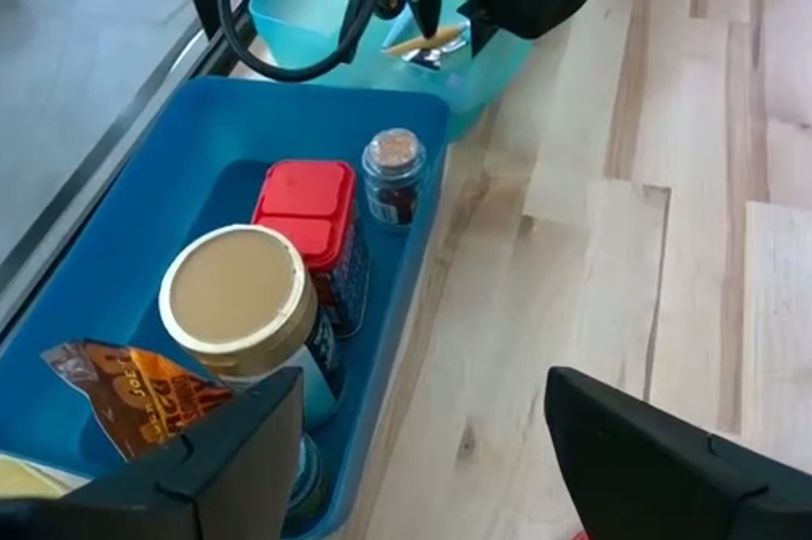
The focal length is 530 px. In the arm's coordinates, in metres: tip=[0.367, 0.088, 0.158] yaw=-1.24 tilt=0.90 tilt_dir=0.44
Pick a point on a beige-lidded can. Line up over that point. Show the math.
Beige-lidded can: at (235, 298)
Going straight down, the gripper lands at: (447, 516)
Gap right in the image ≈ -0.076 m
Gap up in the image ≈ 0.066 m
Image right, in the arm's axes = (cos(yaw), sin(yaw)) = (cos(-1.24), sin(-1.24)) = (0.325, -0.946)
Image up, in the arm's axes = (-sin(yaw), cos(yaw)) = (0.946, 0.325)
Move = gap right × image right + gap up × image up = -0.076 × (0.325, -0.946) + 0.066 × (0.946, 0.325) = (0.038, 0.093) m
Target = tip + move = (0.367, 0.088) + (0.038, 0.093) = (0.405, 0.181) m
Length of the move = √(0.038² + 0.093²) = 0.100 m
Lined up already (within 0.02 m)? 0.100 ≥ 0.02, so no
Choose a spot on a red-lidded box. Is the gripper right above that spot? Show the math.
Red-lidded box: at (306, 209)
Going straight down, the gripper lands at: (447, 516)
Gap right in the image ≈ -0.059 m
Gap up in the image ≈ 0.130 m
Image right, in the arm's axes = (cos(yaw), sin(yaw)) = (cos(-1.24), sin(-1.24)) = (0.325, -0.946)
Image up, in the arm's axes = (-sin(yaw), cos(yaw)) = (0.946, 0.325)
Move = gap right × image right + gap up × image up = -0.059 × (0.325, -0.946) + 0.130 × (0.946, 0.325) = (0.104, 0.098) m
Target = tip + move = (0.367, 0.088) + (0.104, 0.098) = (0.471, 0.186) m
Length of the move = √(0.104² + 0.098²) = 0.143 m
Lined up (within 0.02 m)? 0.143 ≥ 0.02, so no
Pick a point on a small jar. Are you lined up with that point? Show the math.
Small jar: at (392, 170)
Going straight down, the gripper lands at: (447, 516)
Gap right in the image ≈ -0.020 m
Gap up in the image ≈ 0.177 m
Image right, in the arm's axes = (cos(yaw), sin(yaw)) = (cos(-1.24), sin(-1.24)) = (0.325, -0.946)
Image up, in the arm's axes = (-sin(yaw), cos(yaw)) = (0.946, 0.325)
Move = gap right × image right + gap up × image up = -0.020 × (0.325, -0.946) + 0.177 × (0.946, 0.325) = (0.161, 0.076) m
Target = tip + move = (0.367, 0.088) + (0.161, 0.076) = (0.528, 0.164) m
Length of the move = √(0.161² + 0.076²) = 0.178 m
Lined up (within 0.02 m)? 0.178 ≥ 0.02, so no
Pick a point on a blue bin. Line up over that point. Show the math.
Blue bin: at (149, 210)
Going straight down, the gripper lands at: (447, 516)
Gap right in the image ≈ -0.180 m
Gap up in the image ≈ 0.182 m
Image right, in the arm's axes = (cos(yaw), sin(yaw)) = (cos(-1.24), sin(-1.24)) = (0.325, -0.946)
Image up, in the arm's axes = (-sin(yaw), cos(yaw)) = (0.946, 0.325)
Move = gap right × image right + gap up × image up = -0.180 × (0.325, -0.946) + 0.182 × (0.946, 0.325) = (0.114, 0.229) m
Target = tip + move = (0.367, 0.088) + (0.114, 0.229) = (0.481, 0.317) m
Length of the move = √(0.114² + 0.229²) = 0.256 m
Lined up already (within 0.02 m)? 0.256 ≥ 0.02, so no
